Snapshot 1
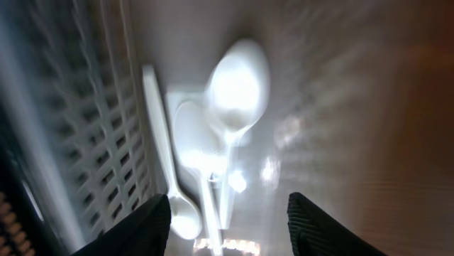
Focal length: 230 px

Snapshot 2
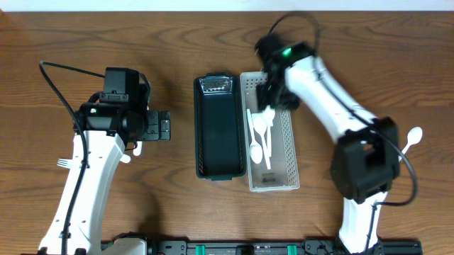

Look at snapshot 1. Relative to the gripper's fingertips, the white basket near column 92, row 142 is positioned 70 mm left, 13 mm up and 34 mm forward.
